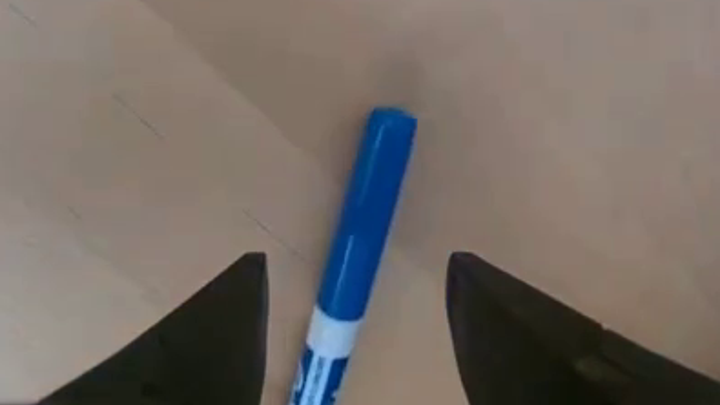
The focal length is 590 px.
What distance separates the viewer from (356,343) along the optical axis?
0.470 feet

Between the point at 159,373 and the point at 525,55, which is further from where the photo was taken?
the point at 525,55

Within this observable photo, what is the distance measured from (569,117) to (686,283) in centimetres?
5.7

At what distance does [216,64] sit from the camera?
0.112 metres

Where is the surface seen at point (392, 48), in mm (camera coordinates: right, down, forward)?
(6, -31, 117)

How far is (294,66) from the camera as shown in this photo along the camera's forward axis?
11.5 centimetres

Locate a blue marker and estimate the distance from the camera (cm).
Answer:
[352,250], 12.2 cm

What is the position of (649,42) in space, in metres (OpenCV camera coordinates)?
(0.060, -0.033, 0.127)

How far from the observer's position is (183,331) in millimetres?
70

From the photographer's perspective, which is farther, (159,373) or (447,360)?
(447,360)

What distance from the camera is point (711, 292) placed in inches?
6.15

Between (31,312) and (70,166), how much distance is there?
0.036 m

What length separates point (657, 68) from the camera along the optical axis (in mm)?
129

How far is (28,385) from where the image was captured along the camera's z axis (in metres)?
0.132

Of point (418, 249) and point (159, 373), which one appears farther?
point (418, 249)

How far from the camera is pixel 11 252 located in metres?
0.119

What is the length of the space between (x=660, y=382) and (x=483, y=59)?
0.245 feet

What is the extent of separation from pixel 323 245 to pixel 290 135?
26 millimetres
